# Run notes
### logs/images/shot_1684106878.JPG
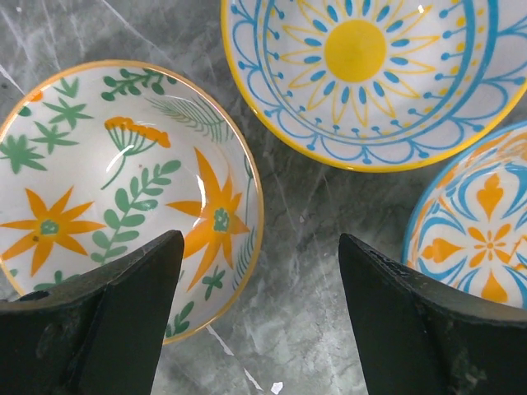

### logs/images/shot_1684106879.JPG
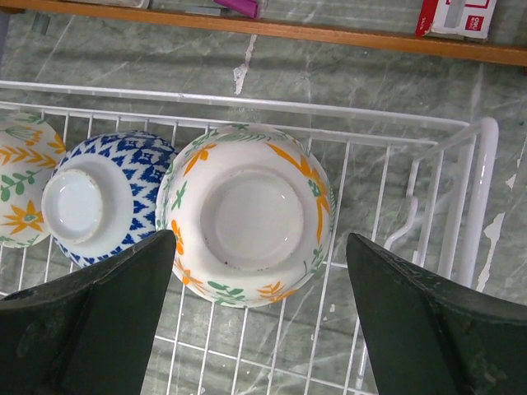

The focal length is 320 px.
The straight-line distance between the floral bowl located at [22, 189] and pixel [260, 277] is 7.9 inches.
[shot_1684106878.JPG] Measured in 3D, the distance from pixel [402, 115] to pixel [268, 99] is 2.8 inches.
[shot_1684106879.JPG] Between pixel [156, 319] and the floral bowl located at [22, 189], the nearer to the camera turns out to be pixel [156, 319].
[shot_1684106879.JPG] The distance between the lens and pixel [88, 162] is 8.1 inches.
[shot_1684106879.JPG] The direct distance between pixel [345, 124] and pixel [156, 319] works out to 8.1 inches.
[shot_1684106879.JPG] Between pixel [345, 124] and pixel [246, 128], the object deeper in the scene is pixel [345, 124].
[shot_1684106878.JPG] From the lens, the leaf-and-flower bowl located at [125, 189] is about 7.1 inches away.
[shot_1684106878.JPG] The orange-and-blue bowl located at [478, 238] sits 6.7 inches from the camera.
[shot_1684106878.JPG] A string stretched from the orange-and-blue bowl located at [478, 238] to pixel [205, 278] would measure 5.7 inches.
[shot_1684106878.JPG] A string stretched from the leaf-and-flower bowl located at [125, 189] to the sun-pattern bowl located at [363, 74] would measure 5.6 inches.
